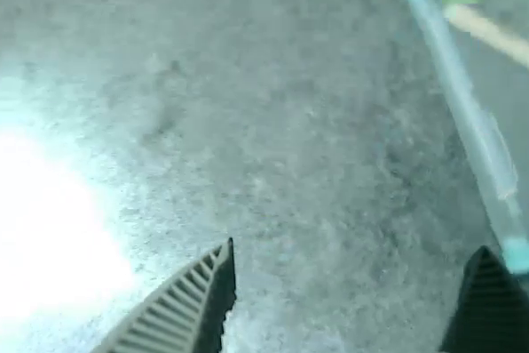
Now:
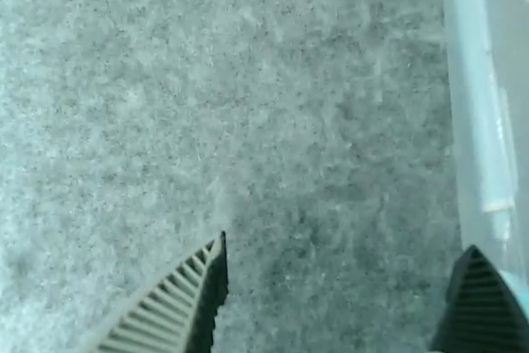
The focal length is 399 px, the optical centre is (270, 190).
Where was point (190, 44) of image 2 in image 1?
[274, 138]
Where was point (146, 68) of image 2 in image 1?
[252, 160]
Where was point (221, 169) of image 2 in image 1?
[314, 211]
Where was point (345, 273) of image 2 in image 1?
[408, 257]
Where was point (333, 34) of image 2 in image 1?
[362, 106]
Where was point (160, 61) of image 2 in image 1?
[259, 154]
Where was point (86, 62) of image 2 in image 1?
[216, 166]
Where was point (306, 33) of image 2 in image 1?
[344, 111]
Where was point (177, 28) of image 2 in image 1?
[263, 130]
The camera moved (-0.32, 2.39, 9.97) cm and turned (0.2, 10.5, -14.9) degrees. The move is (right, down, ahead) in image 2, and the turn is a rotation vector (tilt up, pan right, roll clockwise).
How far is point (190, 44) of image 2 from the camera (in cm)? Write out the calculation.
Same point in image 1: (274, 138)
Lens distortion: small
With the camera's turn undone = (274, 138) rotated by (-0.2, -10.5, 14.9) degrees = (214, 132)
Parallax in y = 132 − 44 = 88 px
Pixels from centre = 132 − 190 = -58 px
Depth = (focal length × move down − pixels from centre × move ahead) / parallax = (399 × 2.39 − (-58) × 9.97) / 88 = (953.61 − (-578.26)) / 88 = 1531.87 / 88 = 17.4 cm
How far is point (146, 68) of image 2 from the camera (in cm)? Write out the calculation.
Same point in image 1: (252, 160)
Lens distortion: small
With the camera's turn undone = (252, 160) rotated by (-0.2, -10.5, 14.9) degrees = (187, 147)
Parallax in y = 147 − 68 = 79 px
Pixels from centre = 147 − 190 = -43 px
Depth = (focal length × move down − pixels from centre × move ahead) / parallax = (399 × 2.39 − (-43) × 9.97) / 79 = (953.61 − (-428.71)) / 79 = 1382.32 / 79 = 17.5 cm
